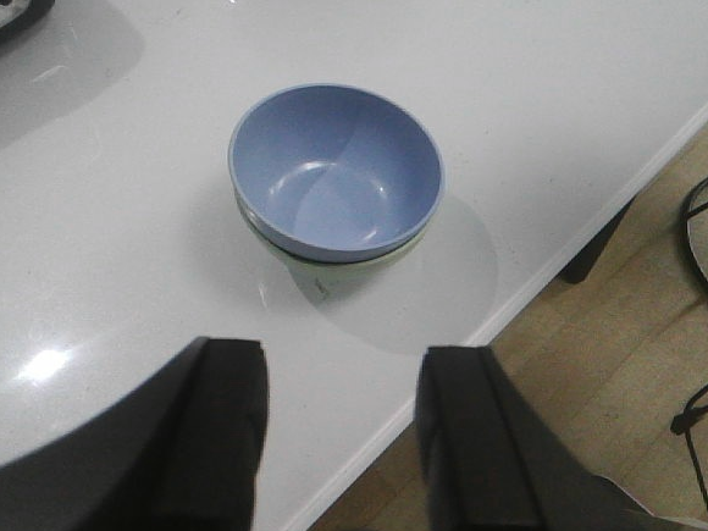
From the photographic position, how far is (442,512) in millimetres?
88

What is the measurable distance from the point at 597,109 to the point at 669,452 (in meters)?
0.90

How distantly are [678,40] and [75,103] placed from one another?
0.52 metres

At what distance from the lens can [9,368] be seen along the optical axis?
0.38 metres

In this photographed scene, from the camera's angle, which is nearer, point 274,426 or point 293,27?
point 274,426

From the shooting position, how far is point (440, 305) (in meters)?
0.40

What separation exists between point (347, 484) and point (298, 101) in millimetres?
243

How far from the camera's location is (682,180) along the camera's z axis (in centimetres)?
145.3

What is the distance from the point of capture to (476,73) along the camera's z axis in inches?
19.95

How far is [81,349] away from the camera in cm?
38.2

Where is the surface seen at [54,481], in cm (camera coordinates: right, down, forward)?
(-3.6, 2.6, 7.2)

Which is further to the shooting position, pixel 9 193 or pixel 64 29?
pixel 64 29

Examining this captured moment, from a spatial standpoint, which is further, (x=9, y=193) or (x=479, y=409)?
(x=9, y=193)

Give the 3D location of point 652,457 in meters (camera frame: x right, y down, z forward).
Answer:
(0.554, 0.355, 1.141)

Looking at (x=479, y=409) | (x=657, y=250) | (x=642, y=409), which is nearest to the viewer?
(x=479, y=409)

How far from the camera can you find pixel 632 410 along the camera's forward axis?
1.18 metres

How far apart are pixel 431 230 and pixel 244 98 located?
7.60 inches

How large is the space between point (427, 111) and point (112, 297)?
0.28 m

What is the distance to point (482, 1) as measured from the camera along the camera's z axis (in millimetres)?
551

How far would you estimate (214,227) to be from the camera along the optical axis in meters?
0.43

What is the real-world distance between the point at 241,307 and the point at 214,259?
0.04 meters

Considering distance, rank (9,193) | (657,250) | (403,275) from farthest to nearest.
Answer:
(657,250) > (9,193) > (403,275)

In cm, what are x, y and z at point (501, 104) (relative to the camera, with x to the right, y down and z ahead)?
(12.1, -13.2, 49.1)
